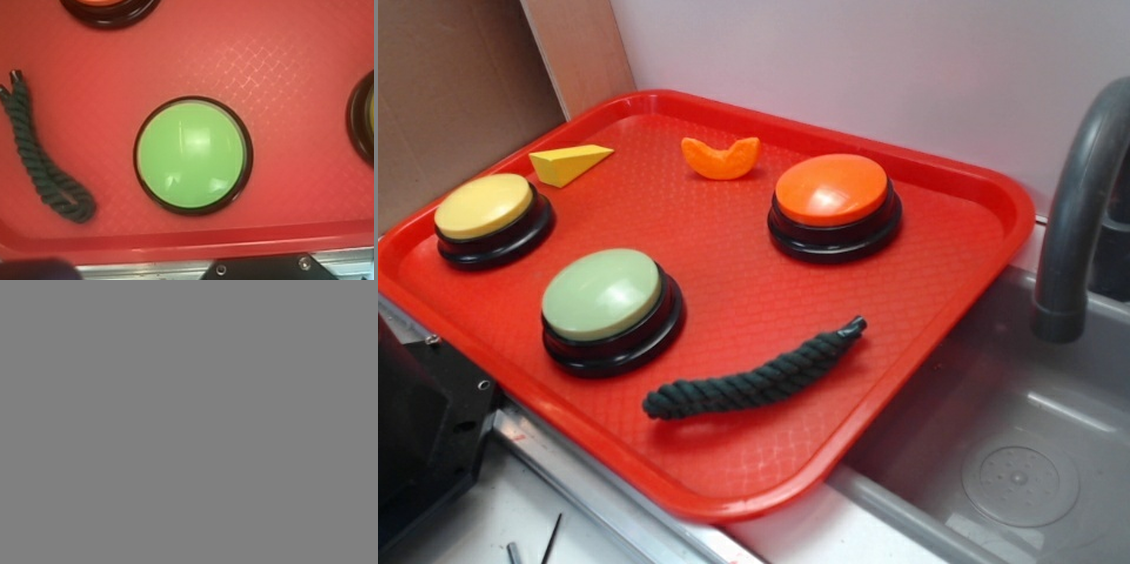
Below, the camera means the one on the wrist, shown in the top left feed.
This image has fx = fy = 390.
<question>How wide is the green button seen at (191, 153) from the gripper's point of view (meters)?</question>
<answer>About 0.079m across.</answer>
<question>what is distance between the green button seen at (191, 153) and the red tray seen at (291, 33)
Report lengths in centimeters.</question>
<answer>Around 12.1cm.</answer>
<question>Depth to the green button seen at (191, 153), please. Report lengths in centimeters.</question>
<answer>Somewhere near 25.8cm.</answer>
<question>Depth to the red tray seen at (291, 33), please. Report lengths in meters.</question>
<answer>Estimated at 0.294m.</answer>
